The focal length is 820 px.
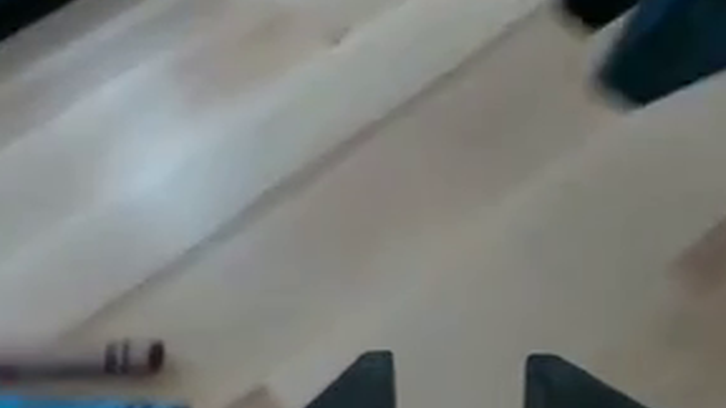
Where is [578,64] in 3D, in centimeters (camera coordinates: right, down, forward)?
(6.7, -4.3, 25.2)

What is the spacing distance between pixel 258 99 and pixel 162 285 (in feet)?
0.239

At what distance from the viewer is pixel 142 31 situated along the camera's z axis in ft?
0.983

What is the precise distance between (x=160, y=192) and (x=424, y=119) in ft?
0.272

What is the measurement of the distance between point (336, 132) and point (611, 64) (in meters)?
0.111

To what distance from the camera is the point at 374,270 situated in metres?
0.217

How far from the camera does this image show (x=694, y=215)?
21.1cm

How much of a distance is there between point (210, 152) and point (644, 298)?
0.136 metres

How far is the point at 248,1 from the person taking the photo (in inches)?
11.85

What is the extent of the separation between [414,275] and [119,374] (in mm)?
81

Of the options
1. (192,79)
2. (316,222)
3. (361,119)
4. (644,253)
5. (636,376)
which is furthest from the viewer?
(192,79)

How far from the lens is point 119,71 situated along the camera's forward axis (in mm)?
288

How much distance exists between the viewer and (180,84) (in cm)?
27.8

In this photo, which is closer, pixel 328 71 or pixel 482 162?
pixel 482 162

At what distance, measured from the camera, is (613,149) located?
0.752 ft

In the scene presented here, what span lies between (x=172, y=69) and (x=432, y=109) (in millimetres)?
94

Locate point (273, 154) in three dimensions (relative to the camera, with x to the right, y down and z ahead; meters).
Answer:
(-0.027, -0.015, 0.251)

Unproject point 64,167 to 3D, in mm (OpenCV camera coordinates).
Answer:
(-95, -11, 263)

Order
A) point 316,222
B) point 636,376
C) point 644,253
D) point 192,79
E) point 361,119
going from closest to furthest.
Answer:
point 636,376, point 644,253, point 316,222, point 361,119, point 192,79

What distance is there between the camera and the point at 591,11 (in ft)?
0.603

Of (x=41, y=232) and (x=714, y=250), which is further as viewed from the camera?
(x=41, y=232)

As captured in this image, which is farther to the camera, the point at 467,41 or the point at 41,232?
the point at 467,41

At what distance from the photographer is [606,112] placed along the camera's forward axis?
0.783 feet
